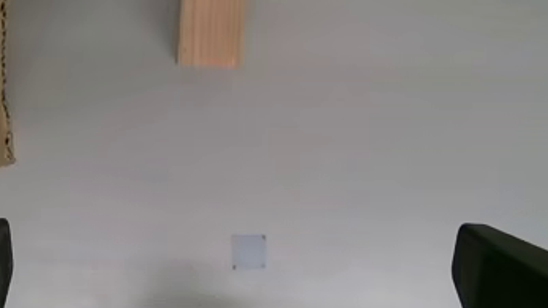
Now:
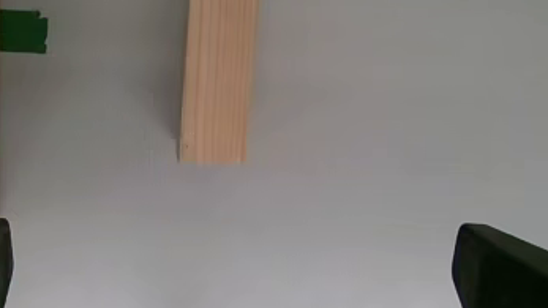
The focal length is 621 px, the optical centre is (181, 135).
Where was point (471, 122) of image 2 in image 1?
[456, 41]
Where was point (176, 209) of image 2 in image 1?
[174, 124]
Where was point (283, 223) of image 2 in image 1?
[277, 138]
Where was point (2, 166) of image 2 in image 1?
[9, 82]
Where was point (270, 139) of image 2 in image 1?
[265, 57]
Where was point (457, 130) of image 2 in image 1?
[442, 48]
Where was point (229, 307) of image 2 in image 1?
[225, 219]
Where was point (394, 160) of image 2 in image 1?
[382, 77]
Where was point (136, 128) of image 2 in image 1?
[137, 46]
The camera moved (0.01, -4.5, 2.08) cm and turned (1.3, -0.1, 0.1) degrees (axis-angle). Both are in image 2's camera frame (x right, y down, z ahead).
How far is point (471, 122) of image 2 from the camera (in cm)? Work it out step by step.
Match in image 1: (456, 41)
Lens distortion: small
With the camera's turn undone = (456, 41) rotated by (-1.3, 0.1, -0.1) degrees = (456, 55)
Disparity in y = 55 - 122 = -67 px
Pixels from centre = 55 - 135 = -80 px
Depth = (focal length * move down - pixels from centre * move ahead) / disparity = (621 * (-4.5) - (-80) * 2.08) / (-67) = (-2794.5 - (-166.4)) / (-67) = -2628.1 / (-67) = 39.2 cm
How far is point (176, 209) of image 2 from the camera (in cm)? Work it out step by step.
Match in image 1: (174, 124)
Lens distortion: small
With the camera's turn undone = (174, 124) rotated by (-1.3, 0.1, -0.1) degrees = (175, 138)
Disparity in y = 138 - 209 = -71 px
Pixels from centre = 138 - 135 = 3 px
Depth = (focal length * move down - pixels from centre * move ahead) / disparity = (621 * (-4.5) - 3 * 2.08) / (-71) = (-2794.5 - 6.24) / (-71) = -2800.74 / (-71) = 39.4 cm
